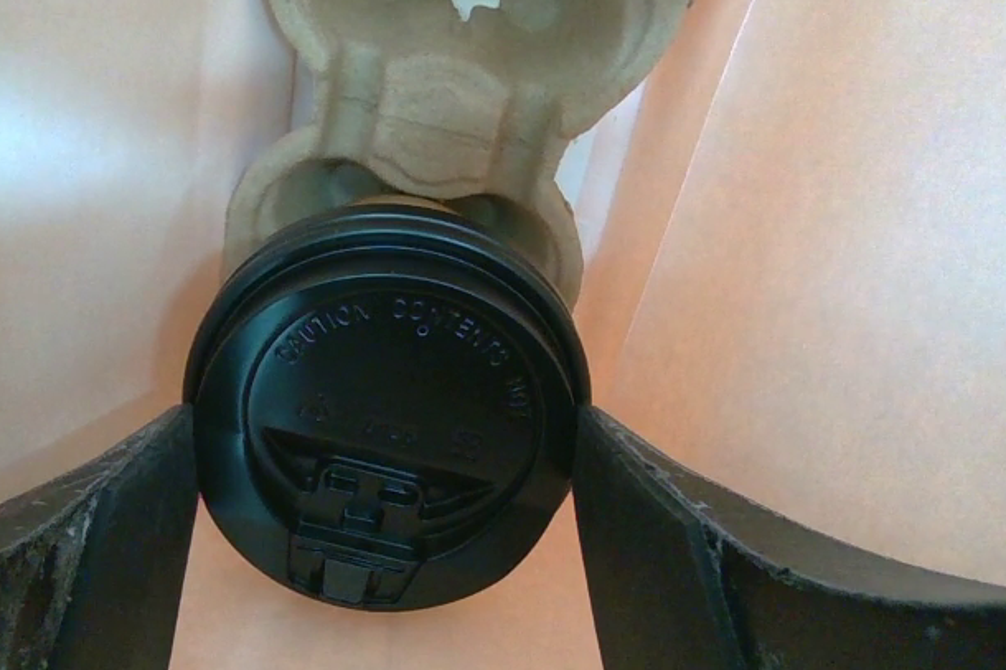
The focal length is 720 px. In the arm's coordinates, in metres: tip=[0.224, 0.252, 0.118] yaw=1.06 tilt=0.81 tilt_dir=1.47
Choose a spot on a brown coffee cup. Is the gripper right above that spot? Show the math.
Brown coffee cup: pixel (381, 400)
Spot straight below the gripper: (388, 419)
Gap right in the image ~ -0.006 m
Gap up in the image ~ 0.011 m
Image right, in the arm's axes = (cos(yaw), sin(yaw)) = (cos(1.06), sin(1.06)) = (0.489, 0.872)
Image up, in the arm's axes = (-sin(yaw), cos(yaw)) = (-0.872, 0.489)
Move = gap right * image right + gap up * image up = -0.006 * (0.489, 0.872) + 0.011 * (-0.872, 0.489) = (-0.013, 0.000) m
New position = tip + move = (0.224, 0.252) + (-0.013, 0.000) = (0.211, 0.252) m
Length of the move = sqrt((-0.013)**2 + 0.000**2) = 0.013 m
Lined up (within 0.02 m)? 0.013 < 0.02, so yes
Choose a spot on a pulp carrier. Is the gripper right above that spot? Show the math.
Pulp carrier: pixel (449, 103)
Spot straight below the gripper: (388, 419)
Gap right in the image ~ 0.051 m
Gap up in the image ~ 0.049 m
Image right, in the arm's axes = (cos(yaw), sin(yaw)) = (cos(1.06), sin(1.06)) = (0.489, 0.872)
Image up, in the arm's axes = (-sin(yaw), cos(yaw)) = (-0.872, 0.489)
Move = gap right * image right + gap up * image up = 0.051 * (0.489, 0.872) + 0.049 * (-0.872, 0.489) = (-0.018, 0.068) m
New position = tip + move = (0.224, 0.252) + (-0.018, 0.068) = (0.206, 0.320) m
Length of the move = sqrt((-0.018)**2 + 0.068**2) = 0.070 m
Lined up (within 0.02 m)? 0.070 >= 0.02, so no
